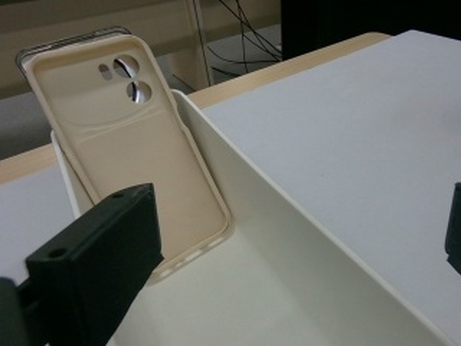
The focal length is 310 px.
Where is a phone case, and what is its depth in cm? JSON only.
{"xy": [92, 72], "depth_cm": 22.3}
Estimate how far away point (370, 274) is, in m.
0.124
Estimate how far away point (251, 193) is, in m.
0.199
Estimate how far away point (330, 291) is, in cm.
16.1
